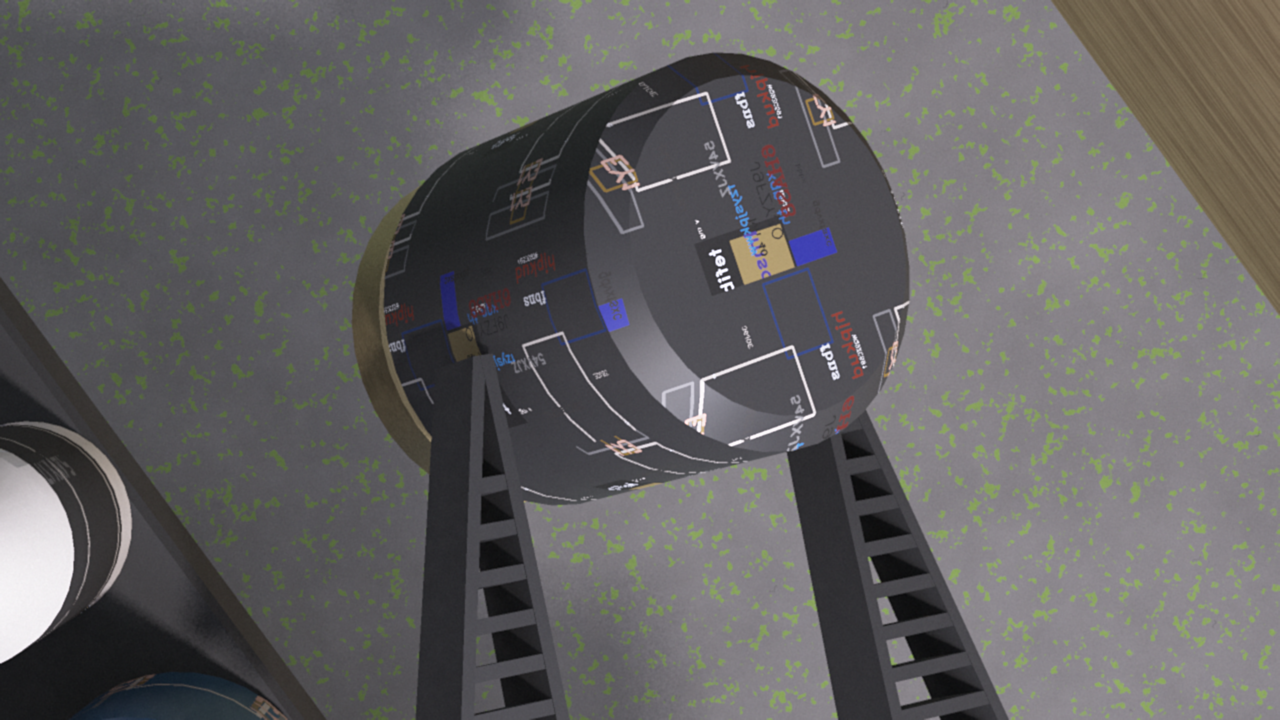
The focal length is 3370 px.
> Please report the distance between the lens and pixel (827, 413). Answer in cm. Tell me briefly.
The camera is 64.2 centimetres from pixel (827, 413).
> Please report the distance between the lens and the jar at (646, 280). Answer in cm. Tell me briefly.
The camera is 62.1 centimetres from the jar at (646, 280).
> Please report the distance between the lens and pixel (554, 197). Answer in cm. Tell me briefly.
The camera is 63.4 centimetres from pixel (554, 197).
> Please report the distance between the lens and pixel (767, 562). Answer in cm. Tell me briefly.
The camera is 144.3 centimetres from pixel (767, 562).
